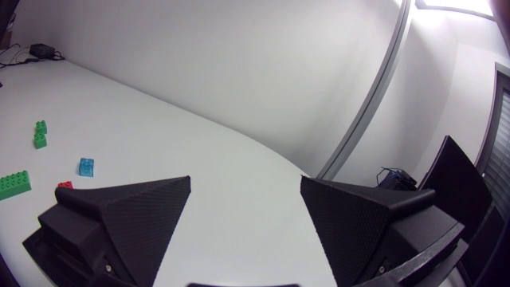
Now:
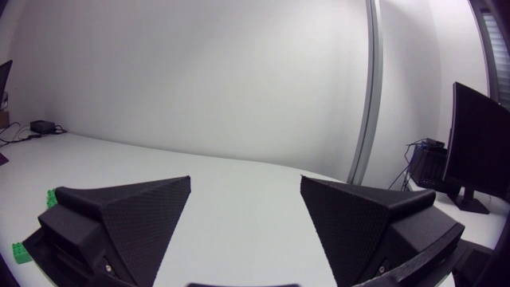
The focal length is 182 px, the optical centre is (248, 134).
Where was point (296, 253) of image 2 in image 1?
[254, 228]
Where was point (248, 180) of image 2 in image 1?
[228, 147]
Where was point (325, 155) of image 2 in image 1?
[305, 144]
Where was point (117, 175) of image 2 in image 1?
[108, 115]
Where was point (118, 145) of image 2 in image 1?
[113, 83]
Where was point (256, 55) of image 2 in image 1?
[271, 32]
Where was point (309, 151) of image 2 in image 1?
[292, 135]
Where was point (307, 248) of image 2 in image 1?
[264, 226]
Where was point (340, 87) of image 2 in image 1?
[340, 88]
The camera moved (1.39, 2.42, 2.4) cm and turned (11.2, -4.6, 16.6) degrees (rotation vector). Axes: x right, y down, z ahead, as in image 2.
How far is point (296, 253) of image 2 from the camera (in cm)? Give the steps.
In image 1: (254, 228)
Lens distortion: too large to triangulate
Depth by eye: about 27.3 cm
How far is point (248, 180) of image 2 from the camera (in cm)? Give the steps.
In image 1: (228, 147)
Lens distortion: small
Corrected for the turn = (228, 147) rotated by (-11.2, 4.6, -16.6) degrees = (252, 186)
Disparity in y = 186 - 180 = 6 px, too small to triangulate
Depth by eye: about 58.4 cm
